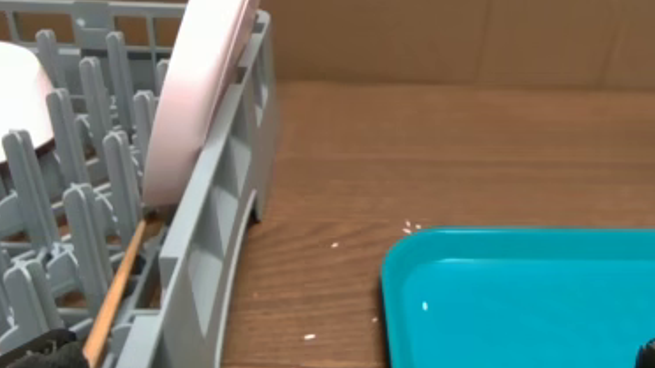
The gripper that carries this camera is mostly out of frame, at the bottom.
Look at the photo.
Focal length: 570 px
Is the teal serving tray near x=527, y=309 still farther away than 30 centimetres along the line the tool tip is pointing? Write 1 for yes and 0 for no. 0
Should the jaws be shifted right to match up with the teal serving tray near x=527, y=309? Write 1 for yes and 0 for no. 1
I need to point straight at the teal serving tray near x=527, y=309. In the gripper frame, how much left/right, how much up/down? right 9.7 centimetres, then down 15.4 centimetres
